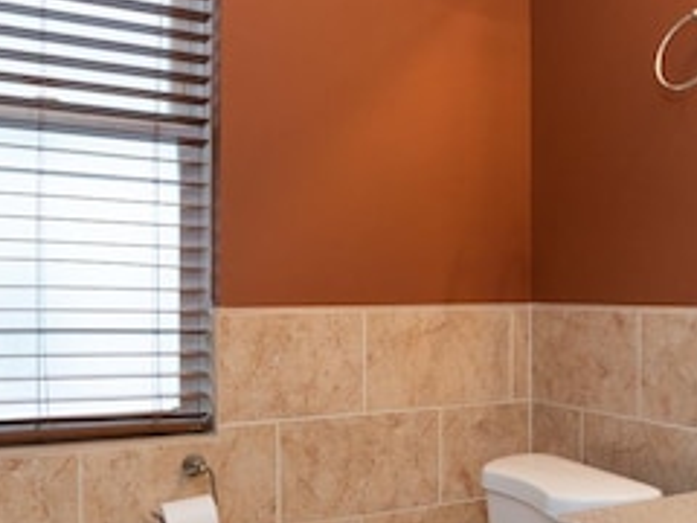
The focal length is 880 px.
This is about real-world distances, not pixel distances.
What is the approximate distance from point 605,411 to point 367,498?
62cm

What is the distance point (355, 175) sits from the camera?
217 centimetres

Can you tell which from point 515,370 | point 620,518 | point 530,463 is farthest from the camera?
point 515,370

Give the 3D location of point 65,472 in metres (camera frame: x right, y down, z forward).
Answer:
(-0.57, 0.43, 1.88)

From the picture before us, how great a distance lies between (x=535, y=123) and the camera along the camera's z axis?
2381 millimetres

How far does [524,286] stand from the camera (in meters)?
2.37

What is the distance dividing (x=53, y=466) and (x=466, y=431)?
0.97 metres

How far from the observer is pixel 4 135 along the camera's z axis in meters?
1.93

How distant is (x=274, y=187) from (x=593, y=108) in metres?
0.81

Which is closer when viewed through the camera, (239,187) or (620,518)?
(620,518)

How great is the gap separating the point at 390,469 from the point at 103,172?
957 millimetres

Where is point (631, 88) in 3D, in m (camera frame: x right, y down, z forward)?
(0.67, -0.41, 2.03)

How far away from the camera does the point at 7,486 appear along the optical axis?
185cm

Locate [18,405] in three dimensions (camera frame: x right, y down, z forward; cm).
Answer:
(-66, 30, 191)

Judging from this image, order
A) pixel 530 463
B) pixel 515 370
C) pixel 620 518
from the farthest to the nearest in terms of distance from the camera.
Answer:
pixel 515 370
pixel 530 463
pixel 620 518

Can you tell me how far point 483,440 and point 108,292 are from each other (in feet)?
3.27

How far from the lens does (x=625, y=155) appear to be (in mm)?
2051

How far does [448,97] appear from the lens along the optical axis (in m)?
2.29

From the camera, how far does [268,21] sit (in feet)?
6.86

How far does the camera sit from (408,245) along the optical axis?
2220 mm

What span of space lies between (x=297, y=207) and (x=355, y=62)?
0.39m

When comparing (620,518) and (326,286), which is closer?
(620,518)
